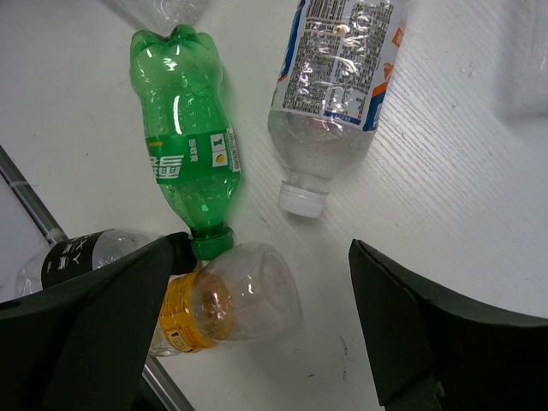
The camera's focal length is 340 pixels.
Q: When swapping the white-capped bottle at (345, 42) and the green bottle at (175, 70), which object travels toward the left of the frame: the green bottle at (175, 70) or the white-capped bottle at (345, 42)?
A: the white-capped bottle
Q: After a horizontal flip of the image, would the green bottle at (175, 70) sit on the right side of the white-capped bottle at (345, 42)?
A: yes
